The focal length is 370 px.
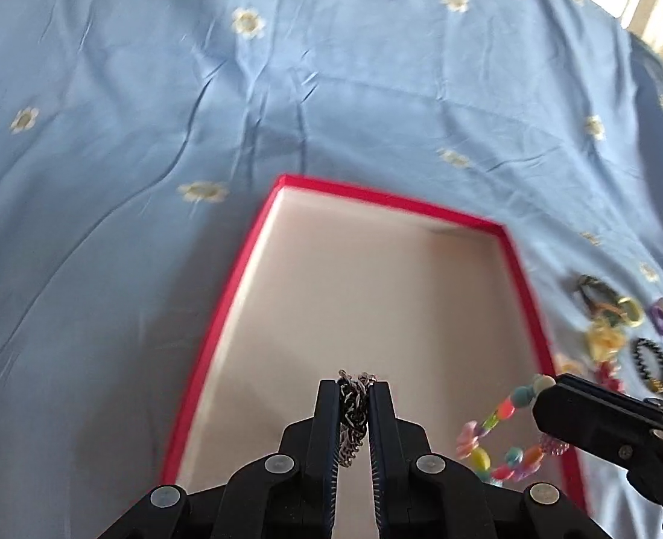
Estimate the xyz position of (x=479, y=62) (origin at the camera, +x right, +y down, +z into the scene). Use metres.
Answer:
(0.224, -0.329, 0.485)

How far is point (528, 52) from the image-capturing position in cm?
48.6

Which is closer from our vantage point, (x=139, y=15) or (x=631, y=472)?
(x=631, y=472)

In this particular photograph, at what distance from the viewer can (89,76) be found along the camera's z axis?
0.369m

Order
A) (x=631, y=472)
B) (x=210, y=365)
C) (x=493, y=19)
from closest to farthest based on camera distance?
(x=631, y=472)
(x=210, y=365)
(x=493, y=19)

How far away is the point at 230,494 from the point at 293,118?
1.436 feet

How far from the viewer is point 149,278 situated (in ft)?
0.722

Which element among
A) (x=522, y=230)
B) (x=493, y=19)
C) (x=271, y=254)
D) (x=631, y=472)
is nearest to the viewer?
(x=631, y=472)

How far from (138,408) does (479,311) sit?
0.796ft

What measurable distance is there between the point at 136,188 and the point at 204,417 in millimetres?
222

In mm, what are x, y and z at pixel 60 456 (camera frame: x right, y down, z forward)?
(-139, 89, 132)

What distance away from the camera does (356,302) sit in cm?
25.6

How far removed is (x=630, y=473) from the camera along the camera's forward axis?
0.254 ft

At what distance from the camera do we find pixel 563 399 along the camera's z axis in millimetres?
103

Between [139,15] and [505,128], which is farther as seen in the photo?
[505,128]

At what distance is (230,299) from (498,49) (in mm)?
565

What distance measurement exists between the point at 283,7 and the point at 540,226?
0.433 m

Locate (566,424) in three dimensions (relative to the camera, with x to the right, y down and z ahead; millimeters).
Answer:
(80, 52, 101)

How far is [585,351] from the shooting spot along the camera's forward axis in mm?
264

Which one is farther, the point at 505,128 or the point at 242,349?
the point at 505,128

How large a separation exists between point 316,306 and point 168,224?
0.424 ft

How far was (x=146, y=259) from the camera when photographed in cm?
23.1

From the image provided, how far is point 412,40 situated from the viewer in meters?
0.466
